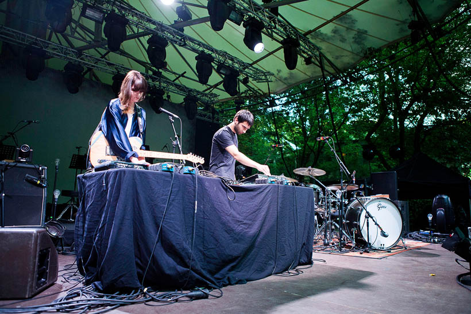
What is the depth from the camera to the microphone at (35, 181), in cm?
487.9
